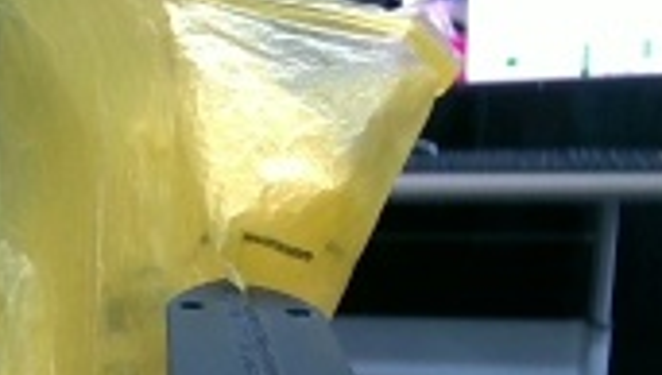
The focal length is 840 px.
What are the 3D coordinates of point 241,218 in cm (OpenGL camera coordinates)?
(-1.4, -0.5, -12.8)

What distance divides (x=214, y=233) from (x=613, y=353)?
82.59 inches

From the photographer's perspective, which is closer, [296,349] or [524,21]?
[296,349]

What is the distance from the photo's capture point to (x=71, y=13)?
0.463 feet

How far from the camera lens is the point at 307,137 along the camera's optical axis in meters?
0.141

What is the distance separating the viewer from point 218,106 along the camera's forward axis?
0.464ft

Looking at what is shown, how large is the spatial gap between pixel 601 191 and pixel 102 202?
56.76 inches

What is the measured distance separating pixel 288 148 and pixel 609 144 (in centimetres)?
199.7

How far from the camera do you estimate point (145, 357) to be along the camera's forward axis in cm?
12.3

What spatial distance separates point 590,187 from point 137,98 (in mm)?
1433

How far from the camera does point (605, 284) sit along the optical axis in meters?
1.846

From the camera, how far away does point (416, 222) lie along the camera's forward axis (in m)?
2.029

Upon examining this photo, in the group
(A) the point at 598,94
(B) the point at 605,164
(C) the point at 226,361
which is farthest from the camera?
(A) the point at 598,94

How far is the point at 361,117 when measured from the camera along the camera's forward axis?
14.5cm

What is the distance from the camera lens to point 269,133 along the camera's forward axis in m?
0.140

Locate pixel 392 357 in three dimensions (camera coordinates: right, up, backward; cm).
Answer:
(13.4, -38.5, -192.6)

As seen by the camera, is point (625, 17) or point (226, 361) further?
point (625, 17)

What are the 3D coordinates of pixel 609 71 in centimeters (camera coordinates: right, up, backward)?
(50.8, 20.9, -175.1)

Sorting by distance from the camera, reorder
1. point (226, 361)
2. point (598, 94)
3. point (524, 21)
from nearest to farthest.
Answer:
1. point (226, 361)
2. point (524, 21)
3. point (598, 94)

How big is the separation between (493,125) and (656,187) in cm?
59.8

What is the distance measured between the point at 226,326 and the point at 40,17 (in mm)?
70

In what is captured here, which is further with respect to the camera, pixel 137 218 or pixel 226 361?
pixel 137 218

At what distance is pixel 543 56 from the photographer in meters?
1.783
